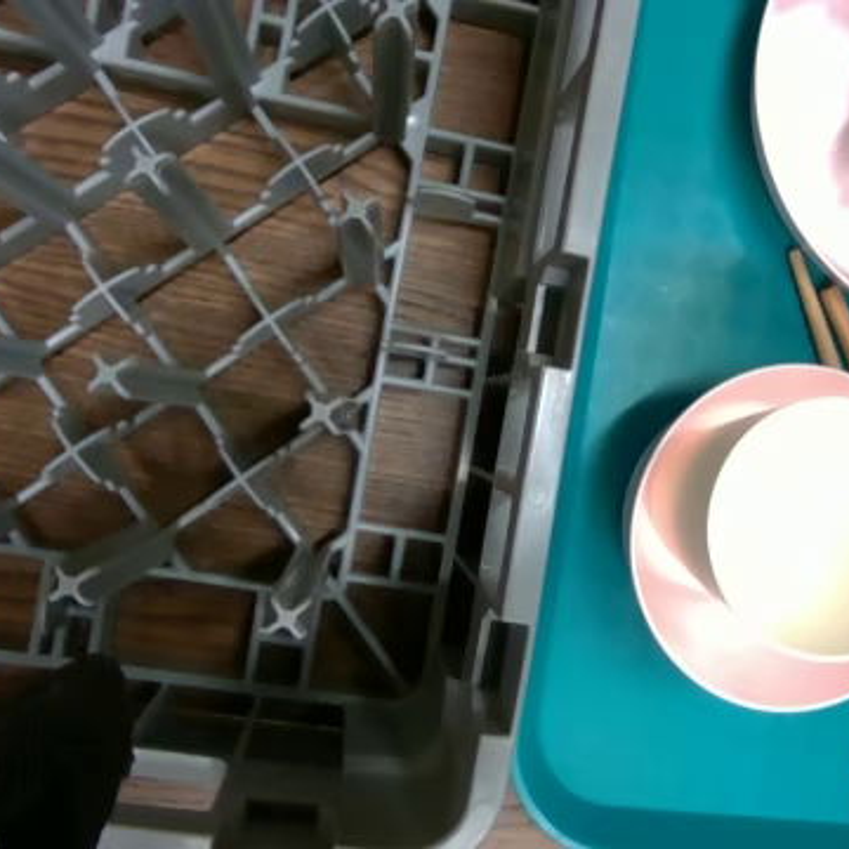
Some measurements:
Projected onto the approach axis, the distance from the fingertips to the wooden chopstick seen at (836, 303) comes to 22.9 centimetres.
To be level with the teal tray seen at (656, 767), the gripper must still advance 14.3 centimetres.
The planar move that aligns the end effector with the teal tray is 6.2 centimetres to the right and 18.3 centimetres down.
The axial distance from the jaws to the pink bowl seen at (762, 680) is 13.5 centimetres.
To reach the wooden chopstick seen at (836, 303), the hand has to go right.
